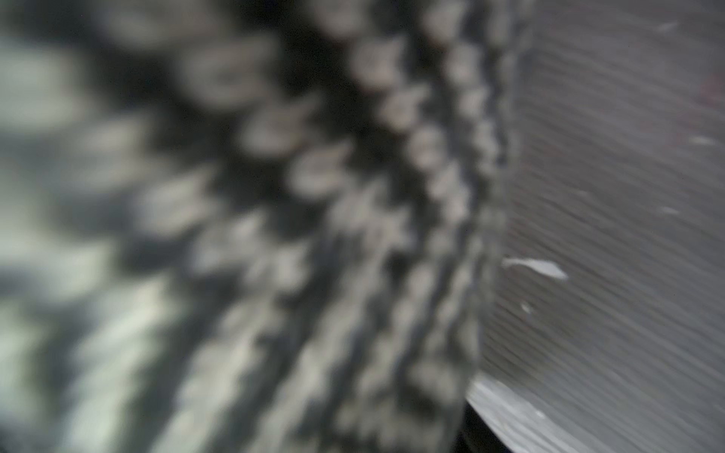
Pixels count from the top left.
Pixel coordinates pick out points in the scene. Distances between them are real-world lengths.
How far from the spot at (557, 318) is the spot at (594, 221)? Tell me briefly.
roughly 0.030 meters

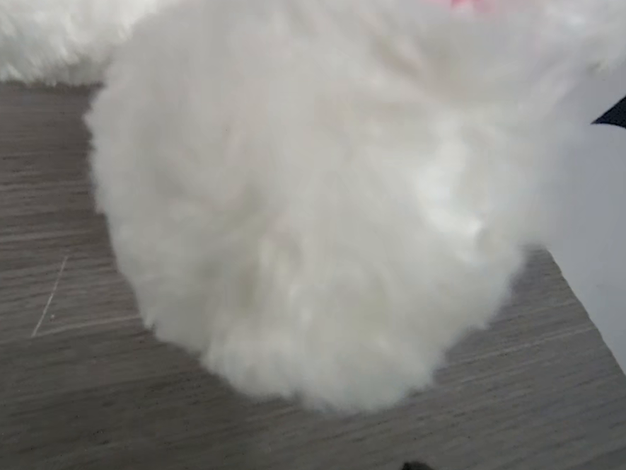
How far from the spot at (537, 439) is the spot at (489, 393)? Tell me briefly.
roughly 0.021 meters

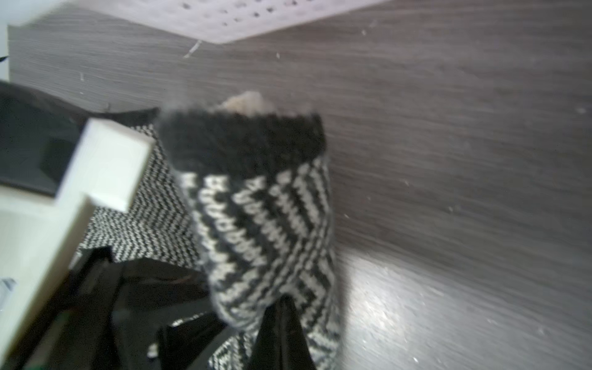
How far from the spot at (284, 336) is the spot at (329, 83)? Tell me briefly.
roughly 0.125 meters

